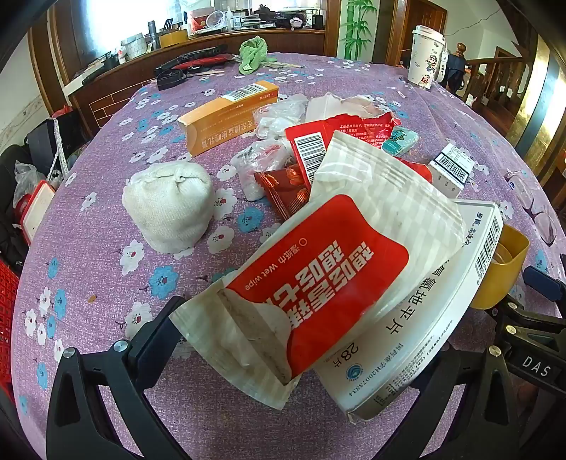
The wet-wipe pouch seen at (x=318, y=276) nearer to the lens than the spot at (x=142, y=74)? Return a boolean. -> True
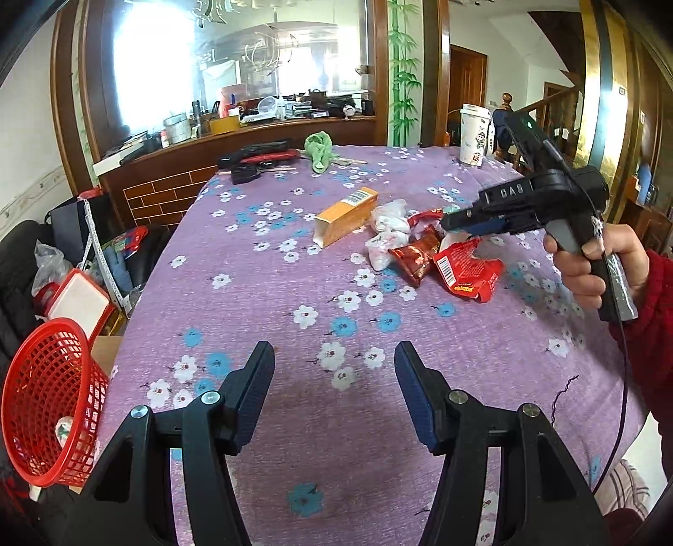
The spot at (x=258, y=335) nearer to the lens than the spot at (x=171, y=296)? Return a boolean. -> True
